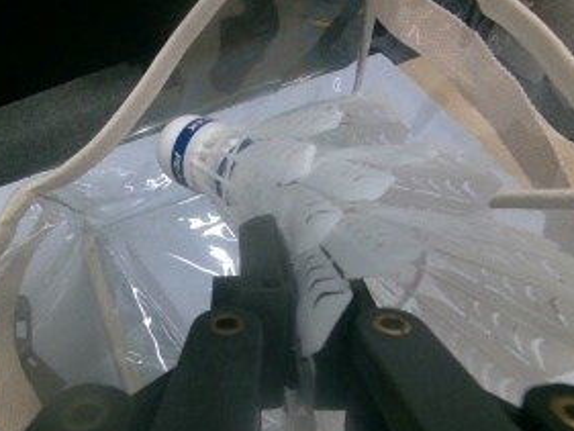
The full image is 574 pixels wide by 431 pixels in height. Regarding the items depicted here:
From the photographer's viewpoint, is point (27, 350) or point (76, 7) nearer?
point (27, 350)

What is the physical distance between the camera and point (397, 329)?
0.070 m

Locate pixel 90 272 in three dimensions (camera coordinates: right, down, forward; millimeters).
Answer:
(-148, 43, 320)

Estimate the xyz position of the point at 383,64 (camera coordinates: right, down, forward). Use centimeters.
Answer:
(9.9, -15.9, 48.1)

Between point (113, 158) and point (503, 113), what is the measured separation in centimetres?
31.1

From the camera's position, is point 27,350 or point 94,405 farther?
point 27,350

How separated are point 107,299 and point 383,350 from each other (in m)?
0.282

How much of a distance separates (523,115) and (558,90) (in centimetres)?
3.1

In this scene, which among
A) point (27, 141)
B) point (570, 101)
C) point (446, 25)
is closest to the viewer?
point (570, 101)

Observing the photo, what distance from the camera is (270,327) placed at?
0.254 ft

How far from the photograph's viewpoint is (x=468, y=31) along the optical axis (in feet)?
0.714

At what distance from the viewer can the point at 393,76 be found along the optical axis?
1.540 ft

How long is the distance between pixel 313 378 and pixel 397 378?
0.020 m

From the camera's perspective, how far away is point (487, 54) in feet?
0.703

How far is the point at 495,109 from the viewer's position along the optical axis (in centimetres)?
21.7

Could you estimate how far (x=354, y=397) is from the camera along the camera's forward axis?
2.87 inches

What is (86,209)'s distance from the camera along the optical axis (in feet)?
1.160

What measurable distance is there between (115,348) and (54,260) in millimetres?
96

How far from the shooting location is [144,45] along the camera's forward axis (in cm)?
139.4

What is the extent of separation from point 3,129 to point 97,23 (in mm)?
445

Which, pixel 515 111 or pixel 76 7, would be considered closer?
pixel 515 111

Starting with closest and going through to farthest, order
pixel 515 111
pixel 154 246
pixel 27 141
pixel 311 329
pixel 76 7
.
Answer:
pixel 311 329 → pixel 515 111 → pixel 154 246 → pixel 76 7 → pixel 27 141

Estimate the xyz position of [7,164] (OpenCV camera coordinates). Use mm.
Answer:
(-822, -151, 1226)
